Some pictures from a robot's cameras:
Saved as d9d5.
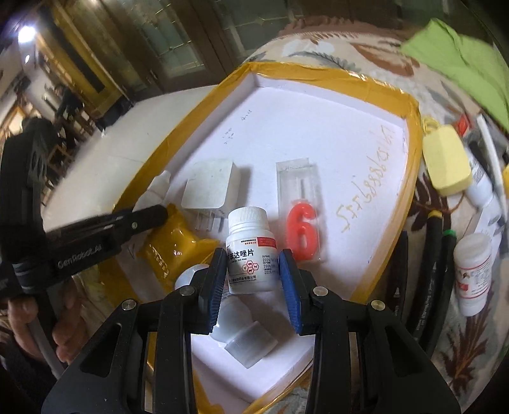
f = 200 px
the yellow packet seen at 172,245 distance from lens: 6.0 inches.
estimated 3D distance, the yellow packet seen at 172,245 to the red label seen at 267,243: 3.3 inches.
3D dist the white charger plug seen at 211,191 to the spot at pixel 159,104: 71.6 inches.
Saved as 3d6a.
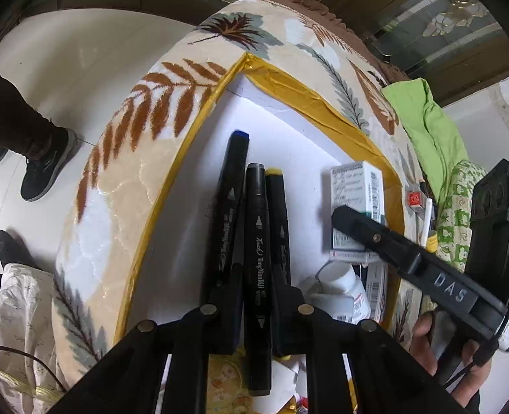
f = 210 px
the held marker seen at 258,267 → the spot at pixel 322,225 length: 3.6 inches.
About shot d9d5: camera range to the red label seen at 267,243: 4.7 inches.
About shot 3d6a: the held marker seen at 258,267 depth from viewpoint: 4.2 inches.
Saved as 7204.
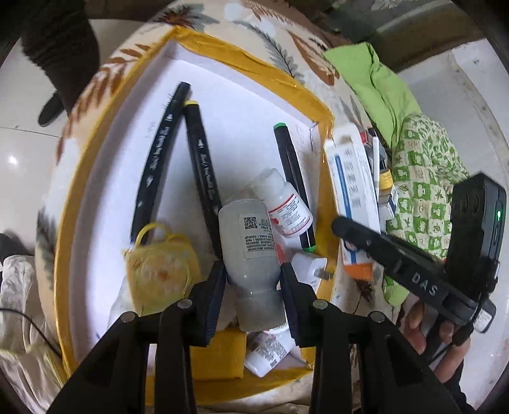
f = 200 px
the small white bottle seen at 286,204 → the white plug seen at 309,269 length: 2.4 inches.
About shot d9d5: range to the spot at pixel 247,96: 9.6 inches.
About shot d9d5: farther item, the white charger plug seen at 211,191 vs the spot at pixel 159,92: The spot at pixel 159,92.
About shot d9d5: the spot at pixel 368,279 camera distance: 3.7 inches.
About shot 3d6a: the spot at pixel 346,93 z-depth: 10.0 inches.
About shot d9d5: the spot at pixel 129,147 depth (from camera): 51.3 inches.
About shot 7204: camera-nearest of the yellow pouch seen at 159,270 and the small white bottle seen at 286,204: The yellow pouch.
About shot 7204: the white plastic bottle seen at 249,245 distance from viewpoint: 4.3 inches.
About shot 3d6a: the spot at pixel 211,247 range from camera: 4.4 inches.
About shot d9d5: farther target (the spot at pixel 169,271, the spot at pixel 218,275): The spot at pixel 169,271.
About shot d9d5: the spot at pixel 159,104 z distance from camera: 58.4 inches.
